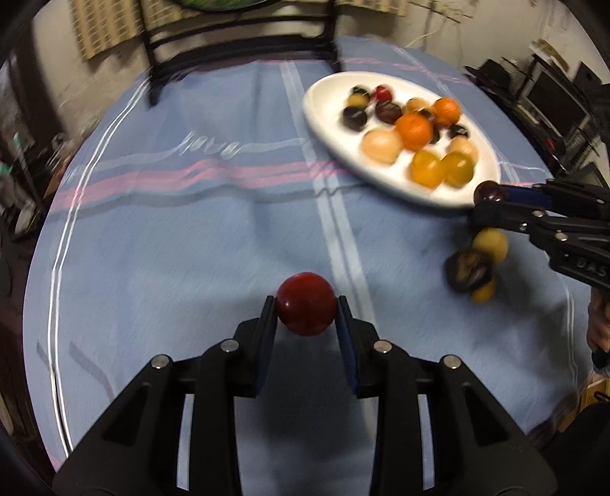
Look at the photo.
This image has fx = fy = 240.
nearer the camera? pixel (418, 364) or pixel (238, 306)
pixel (418, 364)
Would you say pixel (235, 47) or pixel (253, 327) is farther from the camera?
pixel (235, 47)
How far off is pixel (440, 283) from whoever took this picture, in mm? Just the number.
174
